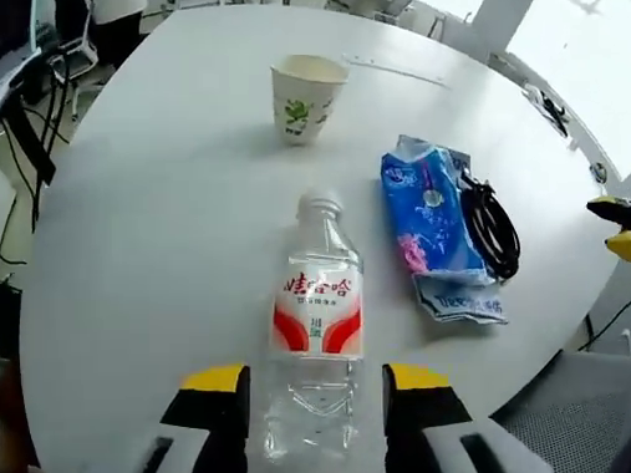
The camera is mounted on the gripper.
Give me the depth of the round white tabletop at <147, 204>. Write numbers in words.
One hundred ninety-six millimetres
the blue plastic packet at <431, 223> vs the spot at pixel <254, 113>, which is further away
The spot at pixel <254, 113>
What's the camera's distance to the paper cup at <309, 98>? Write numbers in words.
Two hundred ten millimetres
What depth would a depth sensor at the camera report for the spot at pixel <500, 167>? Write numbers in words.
Three hundred fifty-eight millimetres
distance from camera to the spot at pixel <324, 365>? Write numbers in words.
One hundred eighteen millimetres
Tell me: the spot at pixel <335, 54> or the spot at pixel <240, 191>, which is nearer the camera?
The spot at pixel <240, 191>
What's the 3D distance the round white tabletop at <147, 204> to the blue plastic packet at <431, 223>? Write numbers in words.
Two hundred fifty millimetres
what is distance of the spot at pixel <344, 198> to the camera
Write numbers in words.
Two hundred thirty-nine millimetres
